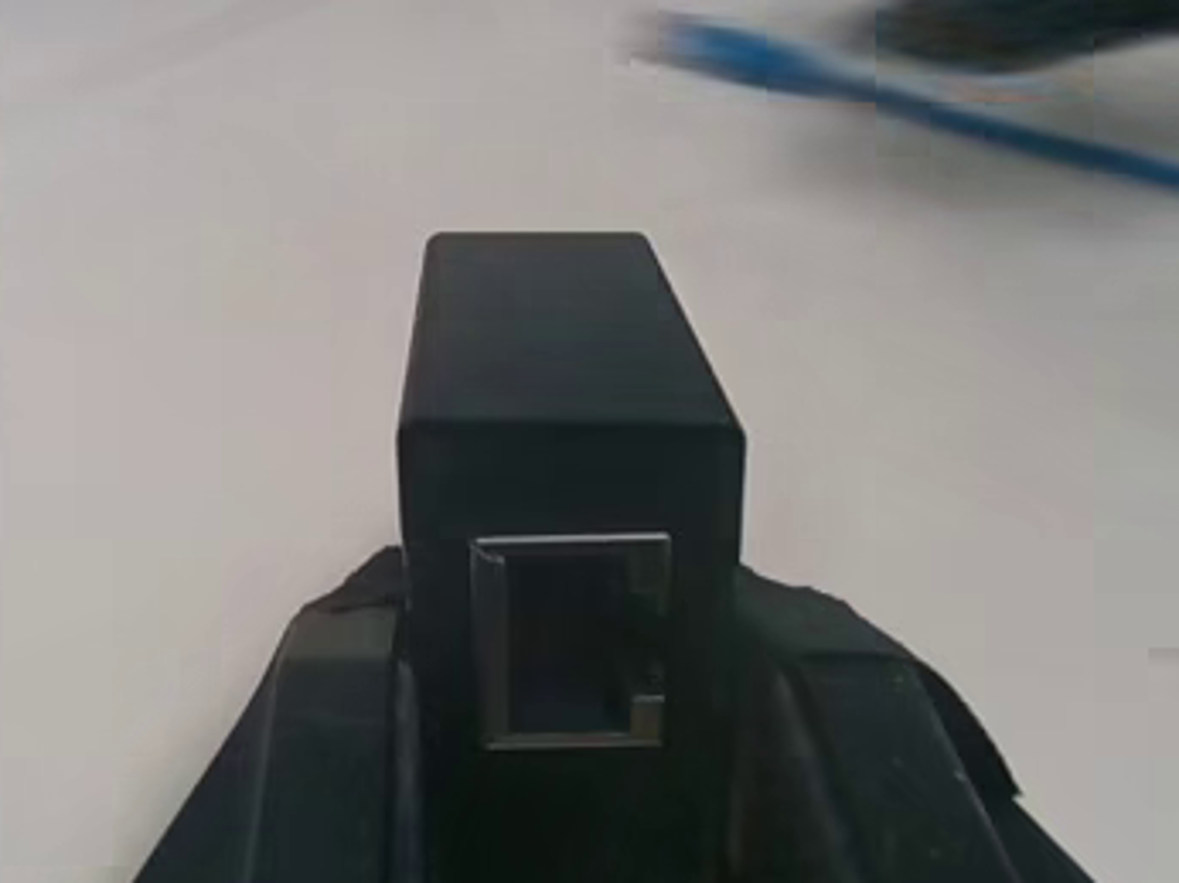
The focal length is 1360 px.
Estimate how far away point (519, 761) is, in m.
0.080
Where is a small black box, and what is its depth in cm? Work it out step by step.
Pixel: (570, 441)
Opposite edges: (420, 700), (730, 700)
Size in the image = 730 - 420 = 310 px
Actual size: about 1.8 cm
Depth = focal length * actual size / size in the image = 1360 * 1.8 / 310 = 7.9 cm
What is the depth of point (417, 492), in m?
0.077
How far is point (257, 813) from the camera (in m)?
0.068
